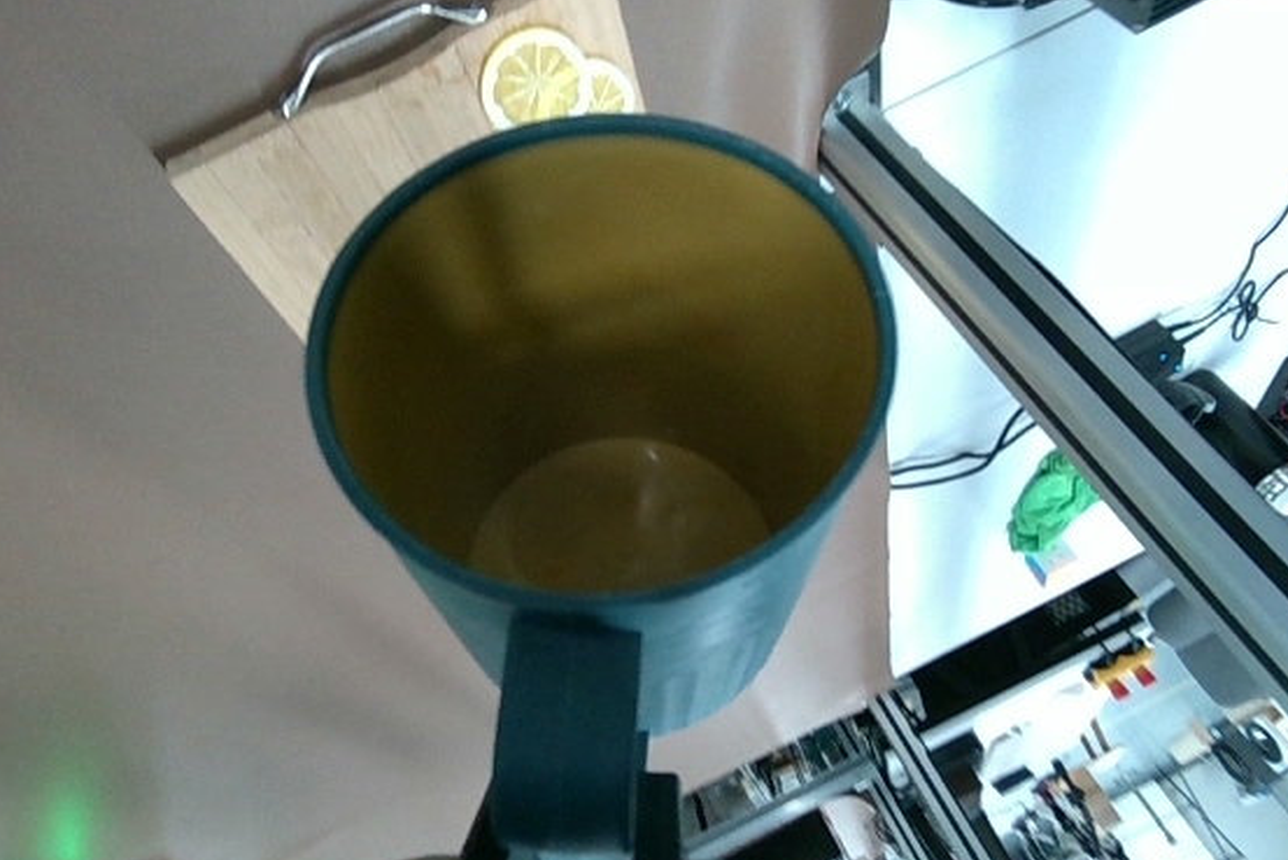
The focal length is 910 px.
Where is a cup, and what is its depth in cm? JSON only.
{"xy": [599, 346], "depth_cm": 17.2}
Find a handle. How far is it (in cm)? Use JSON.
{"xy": [350, 36], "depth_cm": 42.7}
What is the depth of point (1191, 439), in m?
0.421
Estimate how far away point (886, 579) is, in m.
1.219
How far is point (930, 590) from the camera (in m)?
1.328
